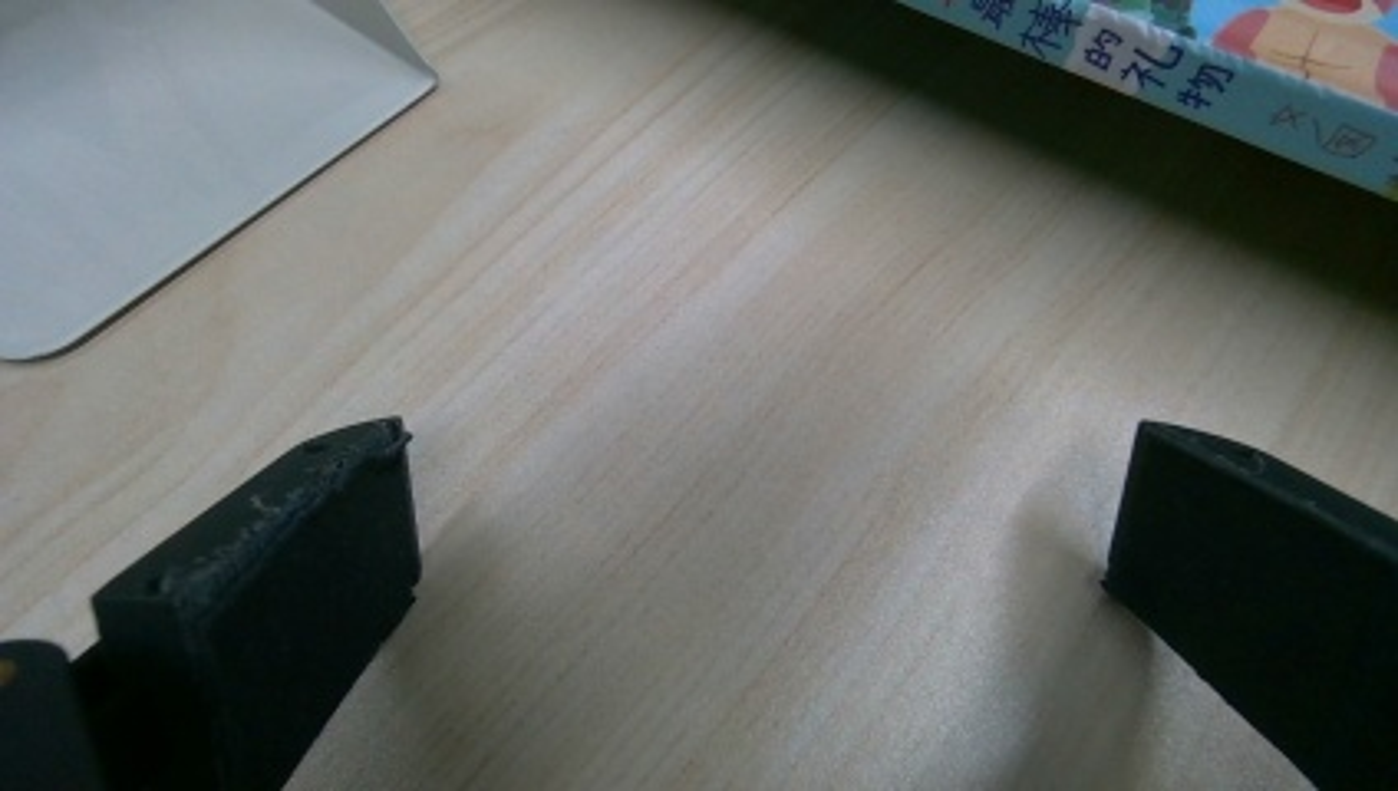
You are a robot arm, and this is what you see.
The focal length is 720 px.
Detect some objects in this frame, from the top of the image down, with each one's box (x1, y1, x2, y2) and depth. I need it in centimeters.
blue children's book: [903, 0, 1398, 198], 8.7 cm
white metal bookend: [0, 0, 435, 359], 13.1 cm

